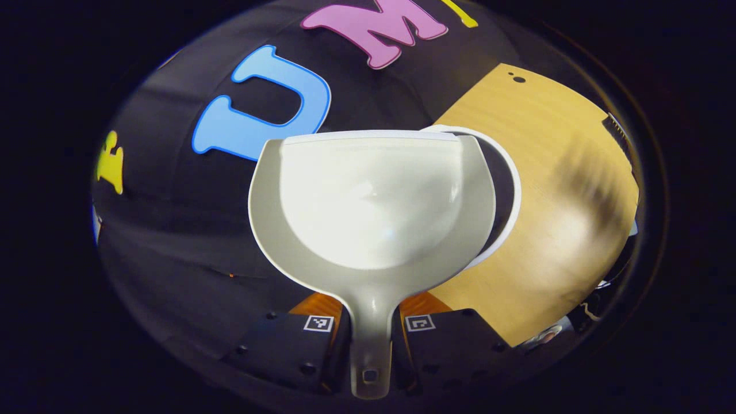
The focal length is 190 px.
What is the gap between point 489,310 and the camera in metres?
0.200

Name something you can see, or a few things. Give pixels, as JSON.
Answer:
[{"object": "dustpan", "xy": [371, 201]}, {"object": "wooden tabletop", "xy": [552, 172]}, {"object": "garbage bin", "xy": [509, 190]}]

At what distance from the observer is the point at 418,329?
7.2 cm

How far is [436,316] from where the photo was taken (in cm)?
8.0
